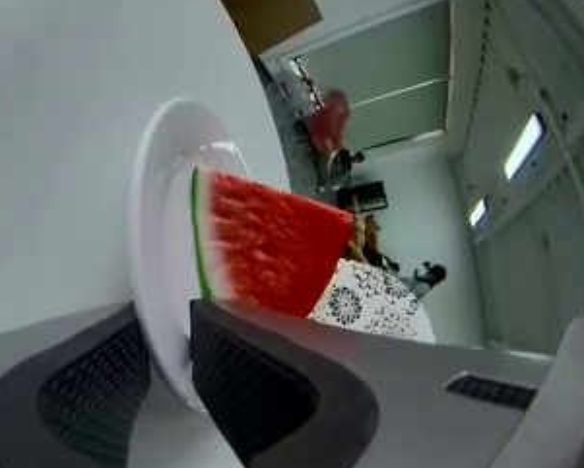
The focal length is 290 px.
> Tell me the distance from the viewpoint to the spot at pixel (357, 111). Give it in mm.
4474
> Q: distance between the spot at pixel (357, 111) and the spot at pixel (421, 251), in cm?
258.3
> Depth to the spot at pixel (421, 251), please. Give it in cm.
536.7
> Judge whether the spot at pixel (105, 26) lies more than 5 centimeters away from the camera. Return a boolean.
true
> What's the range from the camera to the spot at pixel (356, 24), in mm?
2805
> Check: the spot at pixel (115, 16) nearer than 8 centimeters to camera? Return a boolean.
false
